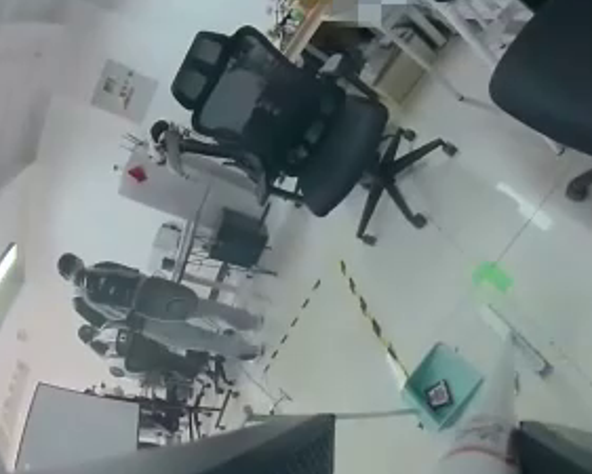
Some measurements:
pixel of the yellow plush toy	Not visible
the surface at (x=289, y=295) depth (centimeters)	250
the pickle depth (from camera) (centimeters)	No pickle in view
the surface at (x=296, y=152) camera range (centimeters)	166
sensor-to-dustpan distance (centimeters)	97
